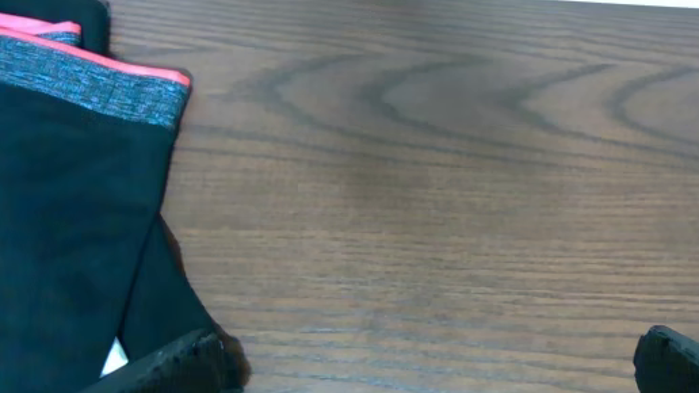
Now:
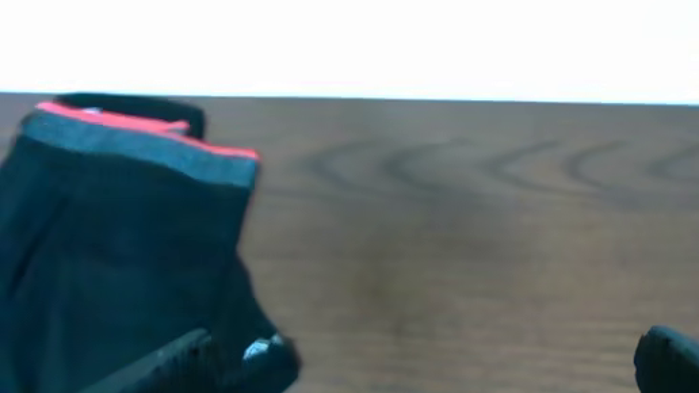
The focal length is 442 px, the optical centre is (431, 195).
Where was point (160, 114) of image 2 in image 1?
[41, 9]
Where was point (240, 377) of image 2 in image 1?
out of view
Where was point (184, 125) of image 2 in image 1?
[74, 27]
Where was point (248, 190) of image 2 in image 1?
[172, 131]
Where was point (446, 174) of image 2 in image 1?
[445, 109]
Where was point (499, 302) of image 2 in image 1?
[503, 293]
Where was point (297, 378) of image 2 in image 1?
[243, 392]
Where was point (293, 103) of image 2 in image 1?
out of view
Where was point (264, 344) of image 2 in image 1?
hidden
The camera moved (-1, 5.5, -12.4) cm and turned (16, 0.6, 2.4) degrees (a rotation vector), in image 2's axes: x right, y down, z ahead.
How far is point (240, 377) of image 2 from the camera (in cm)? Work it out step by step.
Match in image 1: out of view, so can't triangulate
Depth by eye ≈ 34.1 cm
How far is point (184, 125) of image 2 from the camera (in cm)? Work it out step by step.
Match in image 1: (74, 27)
Lens distortion: small
Corrected for the turn = (74, 27) rotated by (-16, -0.6, -2.4) degrees = (84, 171)
Parallax in x = 84 − 184 = -100 px
Pixels from centre = 84 − 431 = -347 px
Depth = (focal length × move right − pixels from centre × move ahead) ÷ parallax = (442 × (-1) − (-347) × (-12.4)) ÷ (-100) = (-442 − 4302.8) ÷ (-100) = -4744.8 ÷ (-100) = 47.4 cm
